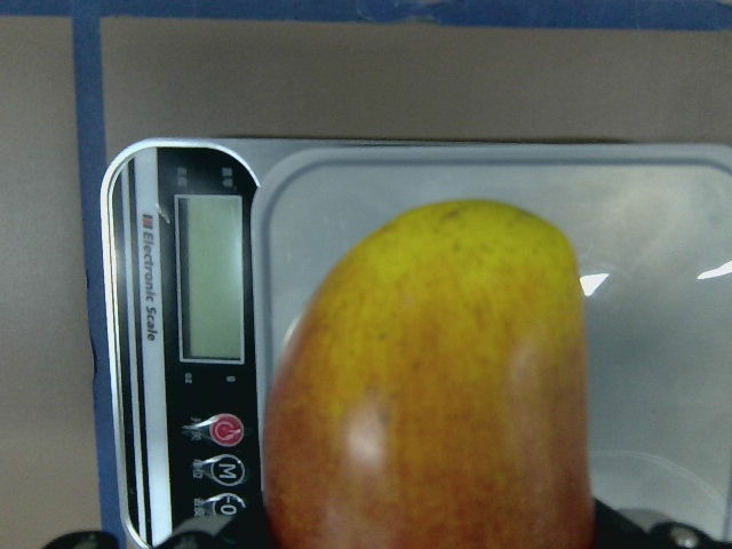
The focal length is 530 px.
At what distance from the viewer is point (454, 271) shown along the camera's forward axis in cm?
12.2

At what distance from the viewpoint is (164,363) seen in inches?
6.94

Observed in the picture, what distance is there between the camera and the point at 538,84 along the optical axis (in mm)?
176

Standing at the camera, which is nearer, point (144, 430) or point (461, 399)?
point (461, 399)

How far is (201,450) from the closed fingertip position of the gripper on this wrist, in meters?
0.073

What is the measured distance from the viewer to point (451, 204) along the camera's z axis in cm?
14.0

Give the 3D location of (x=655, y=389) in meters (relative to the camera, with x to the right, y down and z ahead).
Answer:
(0.084, 0.033, 0.156)

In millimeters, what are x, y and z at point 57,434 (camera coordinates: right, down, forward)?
(-119, 60, 202)

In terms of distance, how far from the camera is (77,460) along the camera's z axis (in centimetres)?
20.3

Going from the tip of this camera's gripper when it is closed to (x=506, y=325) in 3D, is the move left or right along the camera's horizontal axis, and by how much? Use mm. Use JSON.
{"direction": "right", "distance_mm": 18}

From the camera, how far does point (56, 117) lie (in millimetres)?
183

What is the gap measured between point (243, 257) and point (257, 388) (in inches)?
1.64

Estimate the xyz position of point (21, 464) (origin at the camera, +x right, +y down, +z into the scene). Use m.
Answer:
(-0.135, 0.073, 0.204)

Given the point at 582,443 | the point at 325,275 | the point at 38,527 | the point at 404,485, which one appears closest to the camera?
the point at 404,485

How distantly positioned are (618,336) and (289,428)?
0.098m

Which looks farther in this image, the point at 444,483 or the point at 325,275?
the point at 325,275

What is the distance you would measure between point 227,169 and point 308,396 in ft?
0.262

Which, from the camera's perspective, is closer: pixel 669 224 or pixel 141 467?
pixel 669 224

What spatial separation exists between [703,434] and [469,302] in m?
0.096

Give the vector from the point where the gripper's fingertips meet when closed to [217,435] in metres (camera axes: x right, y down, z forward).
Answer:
(-0.064, -0.004, 0.019)

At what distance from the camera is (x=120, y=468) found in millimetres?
187

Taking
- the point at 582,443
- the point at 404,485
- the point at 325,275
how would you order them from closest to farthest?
the point at 404,485
the point at 582,443
the point at 325,275

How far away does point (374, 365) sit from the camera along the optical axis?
0.376 feet

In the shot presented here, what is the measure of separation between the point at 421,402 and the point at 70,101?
16.0cm

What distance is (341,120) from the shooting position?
180mm

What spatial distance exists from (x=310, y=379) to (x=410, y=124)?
99mm

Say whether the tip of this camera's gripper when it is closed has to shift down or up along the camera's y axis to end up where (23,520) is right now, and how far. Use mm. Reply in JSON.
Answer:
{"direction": "down", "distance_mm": 39}
